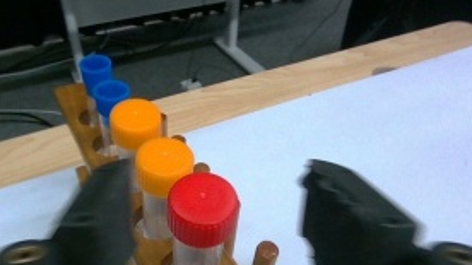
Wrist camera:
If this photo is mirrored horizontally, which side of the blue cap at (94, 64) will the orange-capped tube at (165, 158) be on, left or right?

left

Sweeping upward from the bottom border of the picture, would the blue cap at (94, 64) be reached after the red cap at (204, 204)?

yes

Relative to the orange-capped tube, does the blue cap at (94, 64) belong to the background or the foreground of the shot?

the background

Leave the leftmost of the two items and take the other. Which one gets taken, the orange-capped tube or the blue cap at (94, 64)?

the orange-capped tube

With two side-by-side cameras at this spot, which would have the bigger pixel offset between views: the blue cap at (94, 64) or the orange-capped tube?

the orange-capped tube

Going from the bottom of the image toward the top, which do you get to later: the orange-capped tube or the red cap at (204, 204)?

the orange-capped tube

